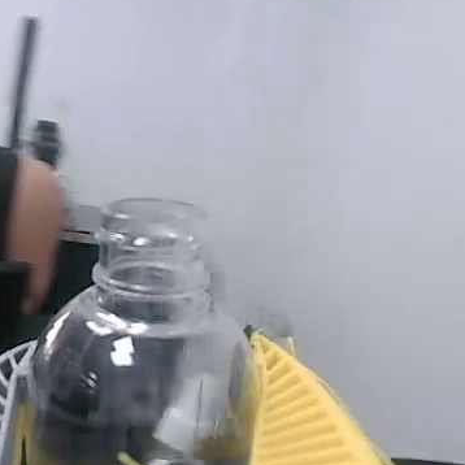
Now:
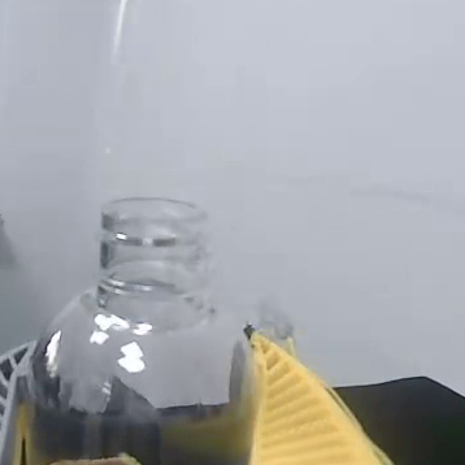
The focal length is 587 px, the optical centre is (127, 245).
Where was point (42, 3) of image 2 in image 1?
[268, 41]
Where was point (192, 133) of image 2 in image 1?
[436, 171]
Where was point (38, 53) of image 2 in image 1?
[261, 91]
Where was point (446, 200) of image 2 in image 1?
out of view
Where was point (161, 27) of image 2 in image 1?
[402, 59]
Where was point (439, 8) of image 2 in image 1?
out of view
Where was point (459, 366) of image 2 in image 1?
out of view
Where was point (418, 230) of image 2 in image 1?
out of view
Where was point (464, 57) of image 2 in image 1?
out of view
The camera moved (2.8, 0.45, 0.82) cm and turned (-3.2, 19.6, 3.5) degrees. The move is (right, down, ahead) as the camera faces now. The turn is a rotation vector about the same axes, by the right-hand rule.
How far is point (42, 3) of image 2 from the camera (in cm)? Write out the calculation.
Match in image 1: (268, 41)
Lens distortion: small
With the camera's turn undone = (268, 41) rotated by (3.2, -19.6, -3.5) degrees = (51, 5)
Parallax in x = 51 − 42 = 9 px, too small to triangulate
Depth ≈ 203.9 cm
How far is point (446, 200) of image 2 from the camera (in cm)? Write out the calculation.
Match in image 1: out of view, so can't triangulate
Depth ≈ 74.2 cm
